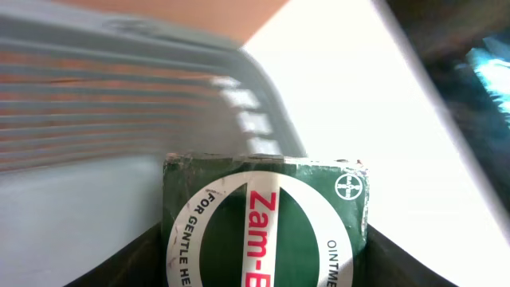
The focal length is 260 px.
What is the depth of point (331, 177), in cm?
7.6
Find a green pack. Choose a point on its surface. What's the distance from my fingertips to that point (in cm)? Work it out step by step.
Where the fingertips would meet: at (254, 235), depth ≈ 9.5 cm
Green pack: at (264, 224), depth ≈ 7.5 cm
Ahead = object depth - fingertip depth = 7.5 - 9.5 = -2.0 cm
Right of the fingertips ≈ 0.3 cm
Down from the fingertips ≈ -1.0 cm
Distance = √(ahead² + right² + down²) = √((-2.0)² + 0.3² + (-1.0)²) = 2.3 cm
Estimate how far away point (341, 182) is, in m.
0.08
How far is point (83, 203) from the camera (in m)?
0.35
